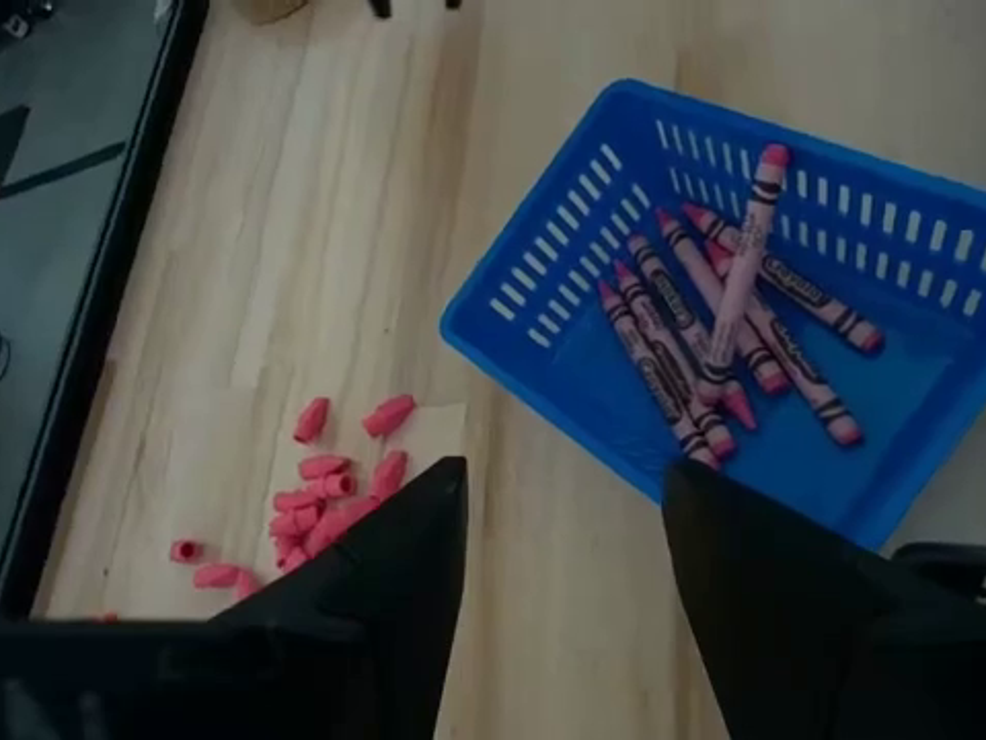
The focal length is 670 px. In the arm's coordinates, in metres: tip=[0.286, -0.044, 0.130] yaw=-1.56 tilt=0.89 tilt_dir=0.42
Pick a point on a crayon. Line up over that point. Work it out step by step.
Crayon: at (691, 434)
Going straight down, the gripper lands at: (731, 592)
Offset right in the image ≈ -0.004 m
Offset up in the image ≈ 0.052 m
Image right, in the arm's axes = (cos(yaw), sin(yaw)) = (cos(-1.56), sin(-1.56)) = (0.011, -1.000)
Image up, in the arm's axes = (-sin(yaw), cos(yaw)) = (1.000, 0.011)
Move = offset right × image right + offset up × image up = -0.004 × (0.011, -1.000) + 0.052 × (1.000, 0.011) = (0.052, 0.005) m
New position = tip + move = (0.286, -0.044) + (0.052, 0.005) = (0.338, -0.039) m
Length of the move = √(0.052² + 0.005²) = 0.052 m
Lined up already (within 0.02 m)? 0.052 ≥ 0.02, so no
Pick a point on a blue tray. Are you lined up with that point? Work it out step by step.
Blue tray: at (956, 264)
Going straight down, the gripper lands at: (731, 592)
Offset right in the image ≈ 0.081 m
Offset up in the image ≈ 0.079 m
Image right, in the arm's axes = (cos(yaw), sin(yaw)) = (cos(-1.56), sin(-1.56)) = (0.011, -1.000)
Image up, in the arm's axes = (-sin(yaw), cos(yaw)) = (1.000, 0.011)
Move = offset right × image right + offset up × image up = 0.081 × (0.011, -1.000) + 0.079 × (1.000, 0.011) = (0.080, -0.080) m
New position = tip + move = (0.286, -0.044) + (0.080, -0.080) = (0.366, -0.124) m
Length of the move = √(0.080² + (-0.080)²) = 0.113 m
Lined up (within 0.02 m)? 0.113 ≥ 0.02, so no
